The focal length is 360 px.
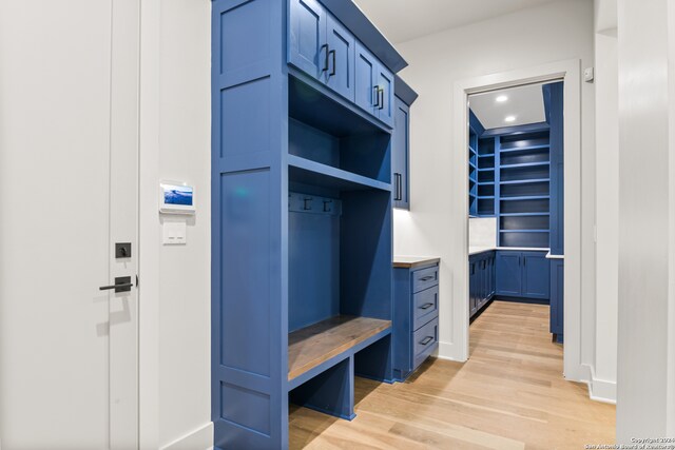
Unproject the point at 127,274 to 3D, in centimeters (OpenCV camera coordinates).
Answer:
(-91, 21, 157)

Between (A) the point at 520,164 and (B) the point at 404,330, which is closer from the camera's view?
(B) the point at 404,330

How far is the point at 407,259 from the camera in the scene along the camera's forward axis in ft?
9.95

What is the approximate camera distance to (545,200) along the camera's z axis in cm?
647

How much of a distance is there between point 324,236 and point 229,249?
41.0 inches

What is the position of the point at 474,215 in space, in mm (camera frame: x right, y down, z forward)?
(2475, -172, 6594)

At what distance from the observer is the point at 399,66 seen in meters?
2.83

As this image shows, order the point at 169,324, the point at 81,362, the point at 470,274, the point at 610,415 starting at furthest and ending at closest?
the point at 470,274
the point at 610,415
the point at 169,324
the point at 81,362

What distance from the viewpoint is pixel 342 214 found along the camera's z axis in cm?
298

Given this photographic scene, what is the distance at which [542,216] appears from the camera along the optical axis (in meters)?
6.44

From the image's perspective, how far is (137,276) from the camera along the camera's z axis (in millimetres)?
1604

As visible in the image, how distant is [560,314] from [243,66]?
3784 mm

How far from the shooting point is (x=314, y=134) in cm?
266

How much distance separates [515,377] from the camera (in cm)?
287

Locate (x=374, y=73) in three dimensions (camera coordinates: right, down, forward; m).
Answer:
(0.26, -1.07, 2.56)

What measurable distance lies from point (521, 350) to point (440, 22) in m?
3.19

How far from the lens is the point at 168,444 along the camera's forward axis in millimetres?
1700

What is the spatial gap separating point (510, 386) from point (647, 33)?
253cm

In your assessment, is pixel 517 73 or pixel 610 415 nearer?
pixel 610 415

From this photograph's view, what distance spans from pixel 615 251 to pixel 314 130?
2.24 m

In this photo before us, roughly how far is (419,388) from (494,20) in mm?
3140

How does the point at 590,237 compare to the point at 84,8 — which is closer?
the point at 84,8

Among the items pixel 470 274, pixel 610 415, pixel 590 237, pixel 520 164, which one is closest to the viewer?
pixel 610 415
